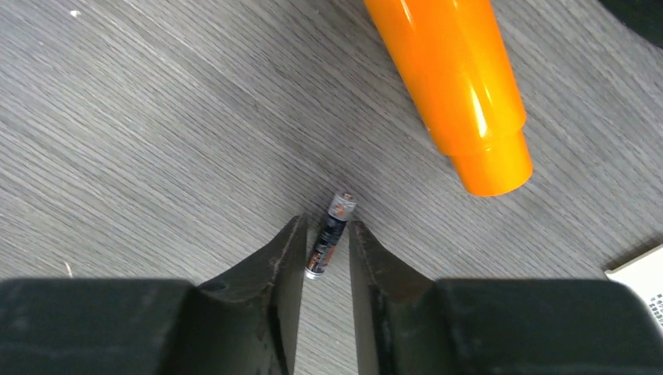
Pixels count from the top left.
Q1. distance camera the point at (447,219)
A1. 15.0 cm

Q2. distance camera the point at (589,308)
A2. 3.2 cm

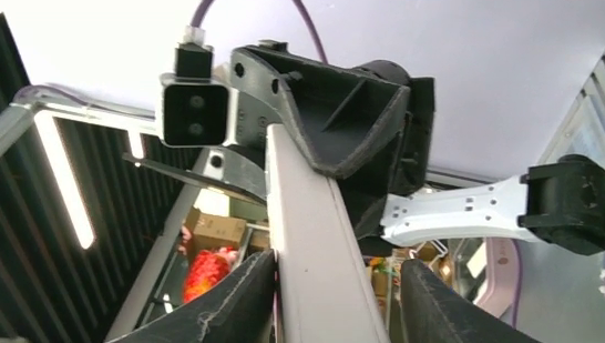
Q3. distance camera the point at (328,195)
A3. 17.4 cm

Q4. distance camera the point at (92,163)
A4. 346.8 cm

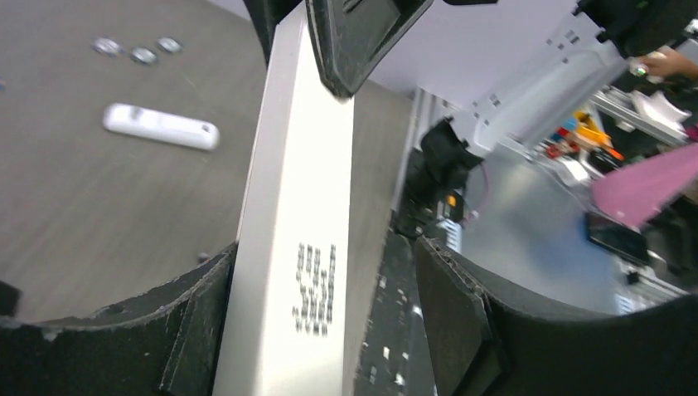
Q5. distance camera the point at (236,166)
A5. 52.9 cm

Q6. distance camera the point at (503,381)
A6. 7.2 cm

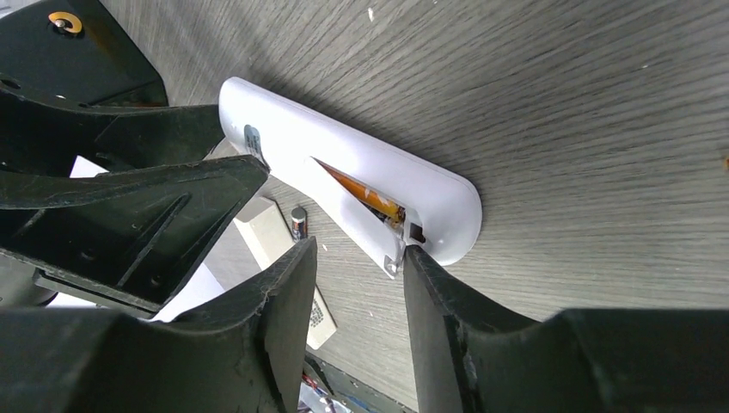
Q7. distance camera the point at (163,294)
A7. 17.2 cm

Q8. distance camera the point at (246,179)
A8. 17.6 cm

